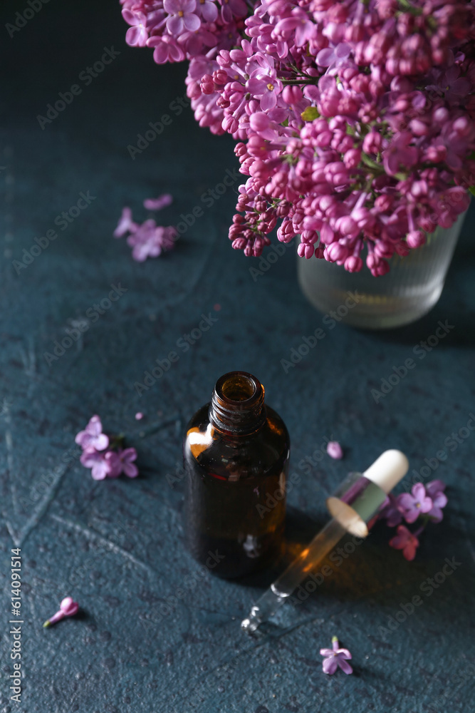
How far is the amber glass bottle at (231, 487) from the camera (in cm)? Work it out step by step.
Opposite edges: (236, 371), (236, 578)
True size ≈ 7.0 cm
Size in pixels = 578 - 371 = 207 px
Focal length ≈ 1100 px
Distance = focal length × true size / size in pixels = 1100 × 7.0 / 207 = 37.2 cm
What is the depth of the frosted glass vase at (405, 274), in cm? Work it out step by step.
Opposite edges: (297, 276), (460, 232)
True size ≈ 6.9 cm
Size in pixels = √((460 - 297)² + (276 - 232)²) = 169 px
Distance = focal length × true size / size in pixels = 1100 × 6.9 / 169 = 44.9 cm
